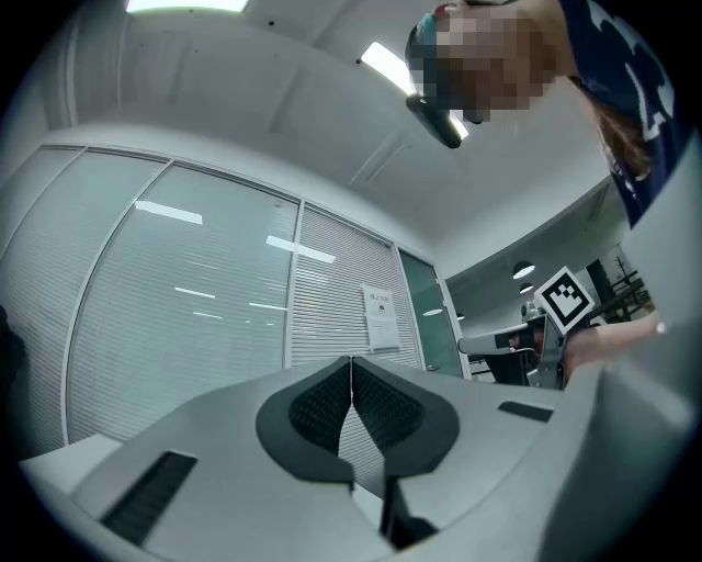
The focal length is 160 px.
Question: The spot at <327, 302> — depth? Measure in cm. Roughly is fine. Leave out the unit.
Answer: 104

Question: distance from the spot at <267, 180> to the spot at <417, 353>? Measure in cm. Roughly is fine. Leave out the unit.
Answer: 195

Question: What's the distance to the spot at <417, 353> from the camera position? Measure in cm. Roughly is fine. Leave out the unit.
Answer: 132

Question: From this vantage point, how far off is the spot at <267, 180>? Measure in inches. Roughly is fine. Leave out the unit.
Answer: 46

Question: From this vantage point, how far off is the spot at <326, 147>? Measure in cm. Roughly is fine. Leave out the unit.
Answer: 189

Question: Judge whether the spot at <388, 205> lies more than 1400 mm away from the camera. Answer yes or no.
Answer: yes

